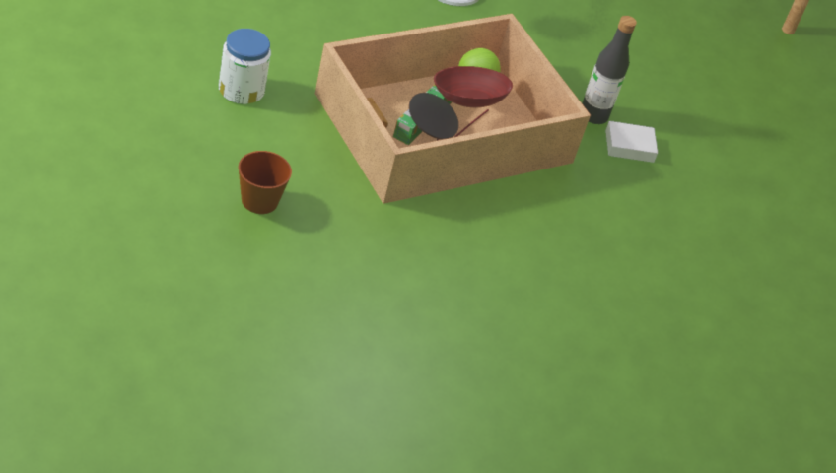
What's the range from the camera to the bottle at (609, 74) (metres)? -> 2.82 m
What's the range from the camera to the bowl at (472, 86) (metres)? -> 2.79 m
What's the range from the camera to the surface at (504, 164) (metres)? -> 2.72 m
What's the range from the camera to the box at (631, 142) (metres)? -> 2.85 m
What's the range from the camera to the jar at (244, 66) (metres)? -> 2.68 m
What's the range from the camera to the surface at (359, 395) (metres)? -> 2.34 m
Quick one: depth of the surface at (425, 186) (metres)? -> 2.67 m
camera to the surface at (162, 437) distance pls
I need it in metres. -> 2.22 m
